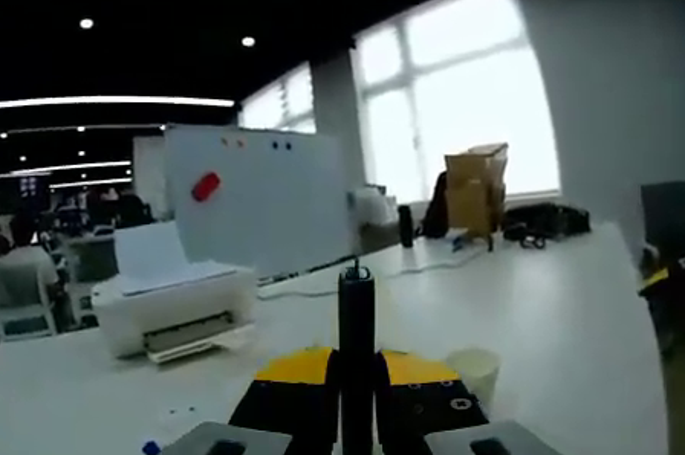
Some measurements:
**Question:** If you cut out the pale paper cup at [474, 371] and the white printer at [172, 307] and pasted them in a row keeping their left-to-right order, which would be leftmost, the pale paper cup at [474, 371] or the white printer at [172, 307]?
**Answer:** the white printer

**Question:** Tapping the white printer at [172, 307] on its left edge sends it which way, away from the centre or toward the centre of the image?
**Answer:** toward the centre

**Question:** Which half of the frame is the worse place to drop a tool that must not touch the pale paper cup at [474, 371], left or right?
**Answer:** right

